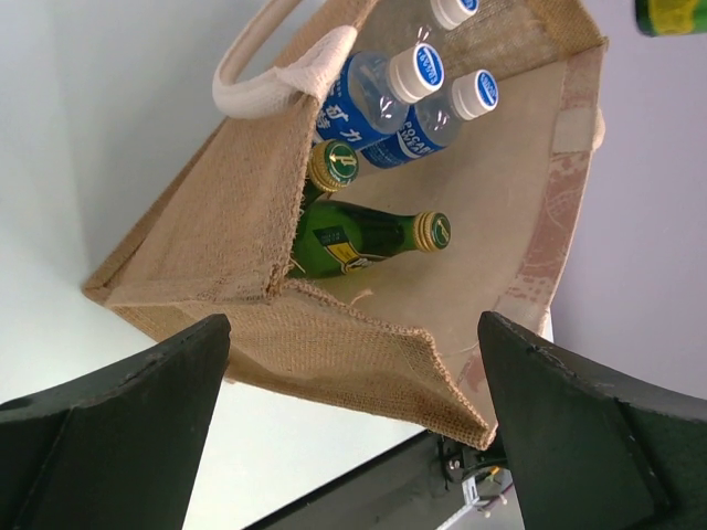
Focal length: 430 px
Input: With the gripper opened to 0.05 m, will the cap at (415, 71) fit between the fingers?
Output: yes
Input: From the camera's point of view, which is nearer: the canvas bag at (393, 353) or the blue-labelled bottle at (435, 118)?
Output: The nearer one is the canvas bag.
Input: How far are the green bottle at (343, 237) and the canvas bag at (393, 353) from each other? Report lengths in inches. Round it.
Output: About 6 in.
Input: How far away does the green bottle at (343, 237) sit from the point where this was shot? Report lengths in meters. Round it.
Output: 0.33 m.
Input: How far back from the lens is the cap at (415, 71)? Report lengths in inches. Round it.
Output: Around 10 in.
